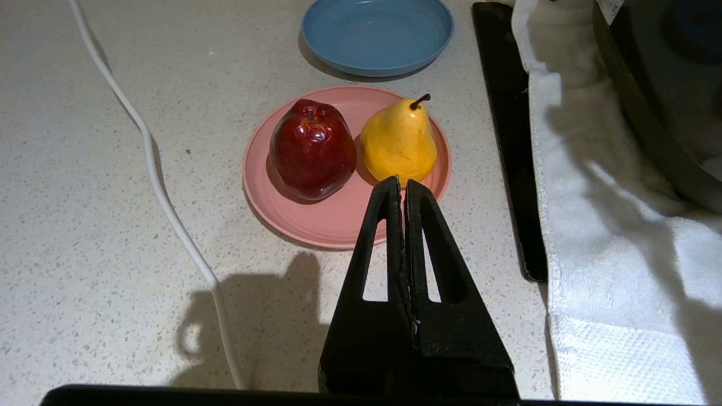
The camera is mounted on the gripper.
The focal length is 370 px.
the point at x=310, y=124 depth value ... 10.1 inches
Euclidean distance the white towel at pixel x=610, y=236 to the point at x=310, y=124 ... 10.3 inches
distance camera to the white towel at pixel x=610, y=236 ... 11.9 inches
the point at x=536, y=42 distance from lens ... 17.2 inches
